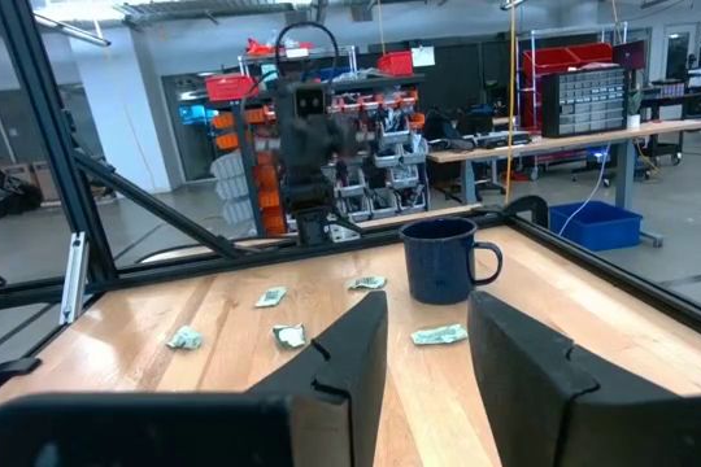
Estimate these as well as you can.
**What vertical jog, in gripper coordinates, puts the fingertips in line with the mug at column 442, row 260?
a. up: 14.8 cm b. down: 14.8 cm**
b

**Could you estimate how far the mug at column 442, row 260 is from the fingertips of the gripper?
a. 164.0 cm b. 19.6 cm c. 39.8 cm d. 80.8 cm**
c

